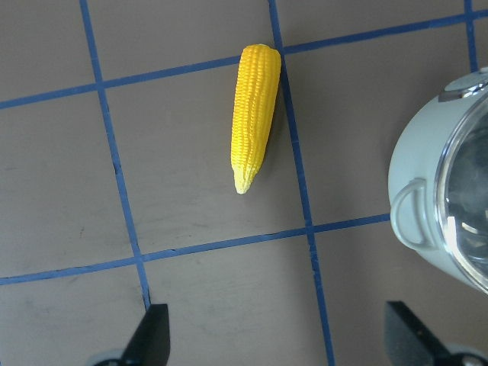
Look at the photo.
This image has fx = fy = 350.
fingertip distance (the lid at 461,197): 35.0 cm
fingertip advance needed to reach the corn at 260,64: 26.9 cm
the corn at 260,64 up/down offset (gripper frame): up by 17.0 cm
